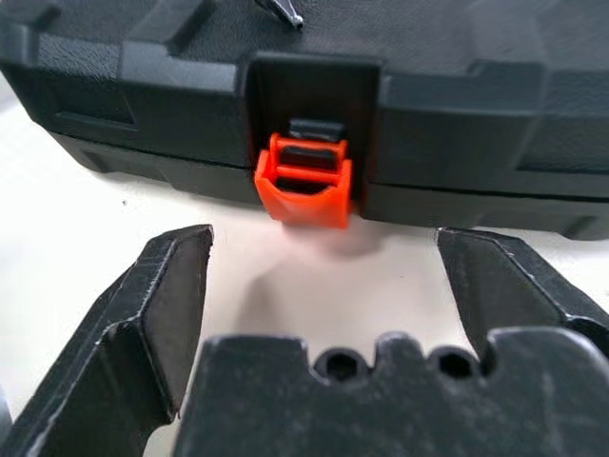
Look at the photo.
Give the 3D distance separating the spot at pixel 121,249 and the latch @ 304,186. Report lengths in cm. approx. 7.5 centimetres
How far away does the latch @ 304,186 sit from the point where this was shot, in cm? approx. 11.3 centimetres
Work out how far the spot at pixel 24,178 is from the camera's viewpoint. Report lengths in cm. approx. 16.4 centimetres
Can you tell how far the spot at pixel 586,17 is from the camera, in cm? approx. 9.7 centimetres
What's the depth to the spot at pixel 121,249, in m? approx. 0.138 metres
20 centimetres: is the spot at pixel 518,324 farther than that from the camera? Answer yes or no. no
